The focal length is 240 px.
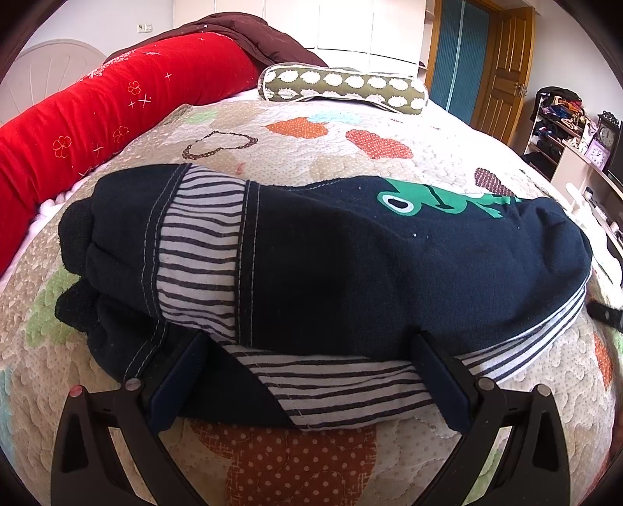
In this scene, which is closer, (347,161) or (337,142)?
(347,161)

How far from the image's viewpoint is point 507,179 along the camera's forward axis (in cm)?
26.0

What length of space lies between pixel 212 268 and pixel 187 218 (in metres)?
0.028

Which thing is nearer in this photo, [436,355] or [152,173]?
[436,355]

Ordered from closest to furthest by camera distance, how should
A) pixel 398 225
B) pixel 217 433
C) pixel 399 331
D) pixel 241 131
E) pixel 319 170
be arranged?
pixel 217 433, pixel 399 331, pixel 398 225, pixel 319 170, pixel 241 131

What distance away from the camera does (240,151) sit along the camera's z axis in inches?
9.80

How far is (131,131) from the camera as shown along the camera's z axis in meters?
0.306

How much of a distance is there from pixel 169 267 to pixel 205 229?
0.023 m

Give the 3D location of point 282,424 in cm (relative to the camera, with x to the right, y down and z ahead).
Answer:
(-1.1, 6.5, 8.0)

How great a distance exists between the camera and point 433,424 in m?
0.078

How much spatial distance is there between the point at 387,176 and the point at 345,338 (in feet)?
0.579

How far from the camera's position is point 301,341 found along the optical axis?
0.320 ft

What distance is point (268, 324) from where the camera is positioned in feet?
0.317

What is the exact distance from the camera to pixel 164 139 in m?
0.317

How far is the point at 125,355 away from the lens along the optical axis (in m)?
0.084

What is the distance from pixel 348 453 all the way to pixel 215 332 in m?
0.077

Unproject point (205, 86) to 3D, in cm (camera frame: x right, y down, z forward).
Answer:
(-26.3, -44.4, 44.5)

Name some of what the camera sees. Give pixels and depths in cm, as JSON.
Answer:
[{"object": "navy pants", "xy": [331, 265], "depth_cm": 10.0}, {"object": "bed quilt", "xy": [273, 459], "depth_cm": 7.0}]
